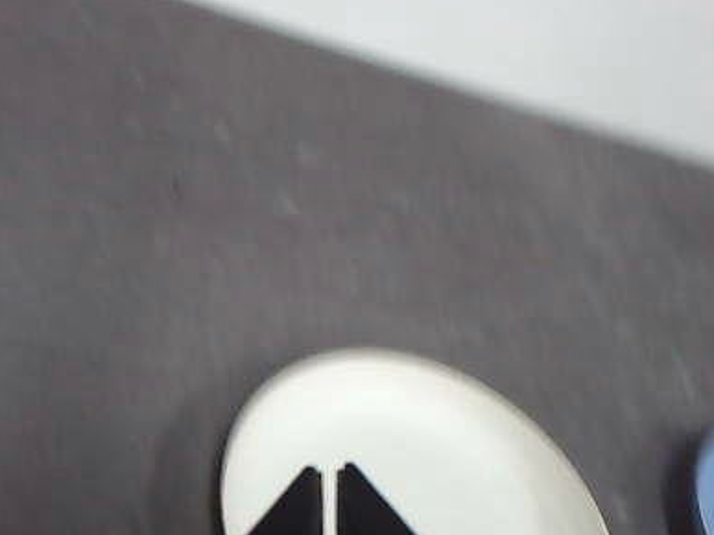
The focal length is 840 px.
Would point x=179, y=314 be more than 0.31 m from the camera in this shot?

Yes.

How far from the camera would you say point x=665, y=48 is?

Somewhere near 82.0 cm.

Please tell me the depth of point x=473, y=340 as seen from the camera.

I'd estimate 54.0 cm.

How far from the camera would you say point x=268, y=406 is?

I'd say 40.2 cm.

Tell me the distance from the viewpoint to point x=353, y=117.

69.3 cm.

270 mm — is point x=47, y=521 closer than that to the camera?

No.

